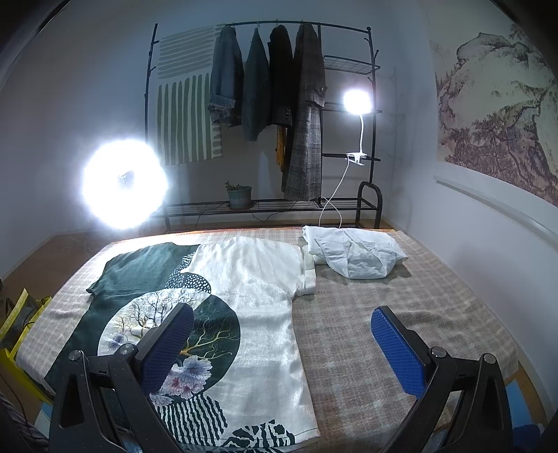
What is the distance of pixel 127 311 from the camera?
1.151 feet

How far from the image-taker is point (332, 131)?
139.5cm

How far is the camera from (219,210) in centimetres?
122.7

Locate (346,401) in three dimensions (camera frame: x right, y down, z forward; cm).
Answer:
(8.6, 20.4, 20.8)

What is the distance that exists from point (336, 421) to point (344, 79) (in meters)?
1.77

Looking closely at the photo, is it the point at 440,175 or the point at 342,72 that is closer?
the point at 440,175

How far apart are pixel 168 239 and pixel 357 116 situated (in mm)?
1509

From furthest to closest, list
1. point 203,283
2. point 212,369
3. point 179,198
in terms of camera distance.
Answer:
point 179,198 → point 203,283 → point 212,369

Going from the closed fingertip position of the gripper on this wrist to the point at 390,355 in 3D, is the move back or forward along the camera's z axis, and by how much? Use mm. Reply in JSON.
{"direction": "back", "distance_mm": 45}

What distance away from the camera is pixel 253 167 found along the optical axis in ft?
4.97

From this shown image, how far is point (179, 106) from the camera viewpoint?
94.7 cm

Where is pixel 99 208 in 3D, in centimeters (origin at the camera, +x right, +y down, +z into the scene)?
(-62.8, -11.9, 53.8)

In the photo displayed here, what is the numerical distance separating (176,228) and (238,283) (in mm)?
1273

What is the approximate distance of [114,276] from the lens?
0.46 meters

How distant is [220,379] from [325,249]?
1.212 ft

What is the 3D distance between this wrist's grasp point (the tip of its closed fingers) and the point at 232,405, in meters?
0.20

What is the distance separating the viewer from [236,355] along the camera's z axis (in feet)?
0.93

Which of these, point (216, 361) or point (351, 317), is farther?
point (351, 317)

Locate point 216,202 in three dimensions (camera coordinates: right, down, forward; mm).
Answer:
(-415, -260, 1332)

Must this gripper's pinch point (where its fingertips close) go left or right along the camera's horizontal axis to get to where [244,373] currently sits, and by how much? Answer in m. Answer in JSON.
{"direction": "left", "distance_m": 0.050}

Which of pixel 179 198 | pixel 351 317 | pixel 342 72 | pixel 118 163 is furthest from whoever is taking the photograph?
pixel 179 198

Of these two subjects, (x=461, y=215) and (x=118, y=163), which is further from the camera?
(x=461, y=215)

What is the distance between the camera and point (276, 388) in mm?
234

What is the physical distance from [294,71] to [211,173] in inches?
38.63

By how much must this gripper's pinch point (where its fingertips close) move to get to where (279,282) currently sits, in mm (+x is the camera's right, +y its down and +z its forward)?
(-1, 45, 311)

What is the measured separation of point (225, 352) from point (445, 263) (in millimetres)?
1263

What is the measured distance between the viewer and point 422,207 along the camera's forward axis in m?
1.18
